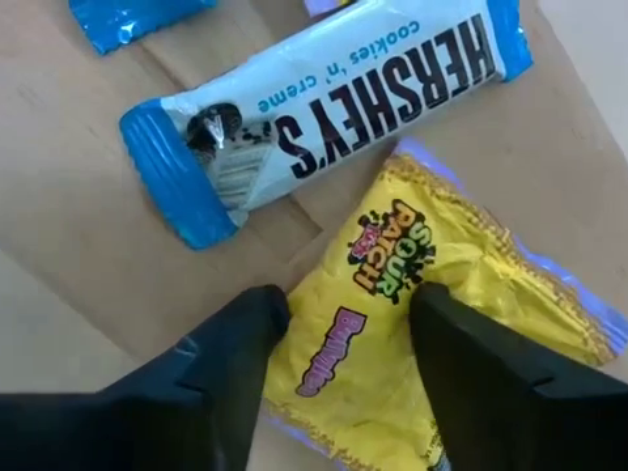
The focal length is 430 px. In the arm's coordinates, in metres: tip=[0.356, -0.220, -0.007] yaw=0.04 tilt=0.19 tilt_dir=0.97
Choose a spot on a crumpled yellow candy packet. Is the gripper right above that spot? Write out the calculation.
Crumpled yellow candy packet: at (382, 347)
Spot straight below the gripper: (349, 304)
Gap right in the picture ≈ 0.006 m
Gap up in the picture ≈ -0.005 m
Picture right, in the arm's axes = (cos(yaw), sin(yaw)) = (cos(0.04), sin(0.04)) = (0.999, 0.040)
Picture up, in the arm's axes = (-sin(yaw), cos(yaw)) = (-0.040, 0.999)
Move = gap right * picture right + gap up * picture up = 0.006 * (0.999, 0.040) + (-0.005) * (-0.040, 0.999) = (0.006, -0.005) m
Goal = tip + move = (0.356, -0.220) + (0.006, -0.005) = (0.362, -0.225) m
Distance to move = sqrt(0.006^2 + (-0.005)^2) = 0.008 m
Lined up (within 0.02 m)? 0.008 < 0.02, so yes
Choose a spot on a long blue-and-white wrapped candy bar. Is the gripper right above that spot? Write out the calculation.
Long blue-and-white wrapped candy bar: at (323, 105)
Spot straight below the gripper: (349, 304)
Gap right in the picture ≈ -0.009 m
Gap up in the picture ≈ 0.048 m
Picture right, in the arm's axes = (cos(yaw), sin(yaw)) = (cos(0.04), sin(0.04)) = (0.999, 0.040)
Picture up, in the arm's axes = (-sin(yaw), cos(yaw)) = (-0.040, 0.999)
Move = gap right * picture right + gap up * picture up = -0.009 * (0.999, 0.040) + 0.048 * (-0.040, 0.999) = (-0.011, 0.048) m
Goal = tip + move = (0.356, -0.220) + (-0.011, 0.048) = (0.345, -0.172) m
Distance to move = sqrt((-0.011)^2 + 0.048^2) = 0.049 m
Lined up (within 0.02 m)? 0.049 >= 0.02, so no
